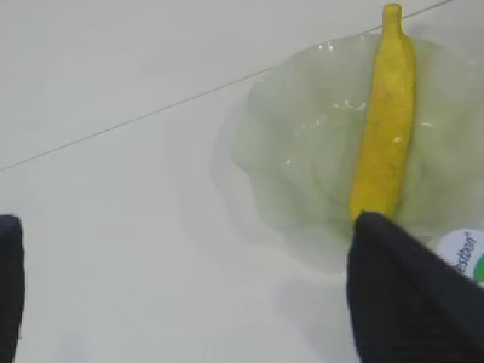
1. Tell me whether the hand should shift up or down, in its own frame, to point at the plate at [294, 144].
down
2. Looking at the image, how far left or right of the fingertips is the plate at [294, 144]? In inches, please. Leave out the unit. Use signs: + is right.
4.2
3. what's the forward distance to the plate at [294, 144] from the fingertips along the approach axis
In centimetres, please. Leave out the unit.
40.0
